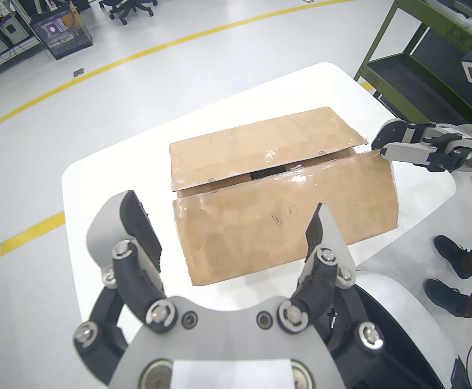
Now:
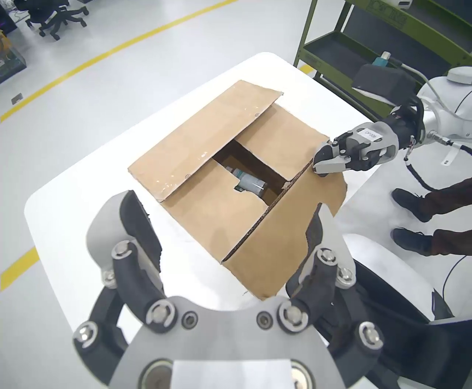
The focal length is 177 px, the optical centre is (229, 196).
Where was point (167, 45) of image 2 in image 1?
[225, 43]
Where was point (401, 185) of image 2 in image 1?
[447, 233]
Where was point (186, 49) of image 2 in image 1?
[242, 50]
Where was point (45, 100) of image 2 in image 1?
[104, 78]
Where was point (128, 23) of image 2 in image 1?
[192, 17]
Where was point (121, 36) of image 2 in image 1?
[184, 30]
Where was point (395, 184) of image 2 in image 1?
[440, 230]
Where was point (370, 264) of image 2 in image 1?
[396, 313]
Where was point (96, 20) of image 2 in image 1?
[163, 11]
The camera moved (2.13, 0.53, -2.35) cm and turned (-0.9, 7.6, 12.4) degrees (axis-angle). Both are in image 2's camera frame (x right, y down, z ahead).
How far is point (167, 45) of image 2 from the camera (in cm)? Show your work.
Match in image 1: (225, 43)
Lens distortion: too large to triangulate
Depth ~ 169.4 cm
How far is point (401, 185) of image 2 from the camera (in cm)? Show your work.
Match in image 1: (447, 233)
Lens distortion: too large to triangulate
Depth ~ 114.3 cm
